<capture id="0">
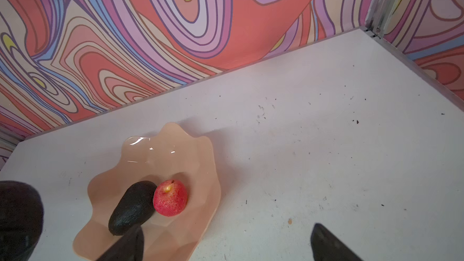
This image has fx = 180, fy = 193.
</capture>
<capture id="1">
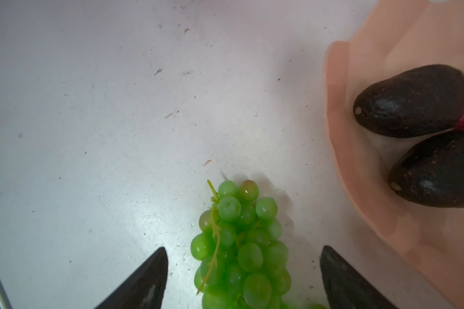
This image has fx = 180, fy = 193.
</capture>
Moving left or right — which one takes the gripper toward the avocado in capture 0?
Left.
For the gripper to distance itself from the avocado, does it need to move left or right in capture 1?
Left.
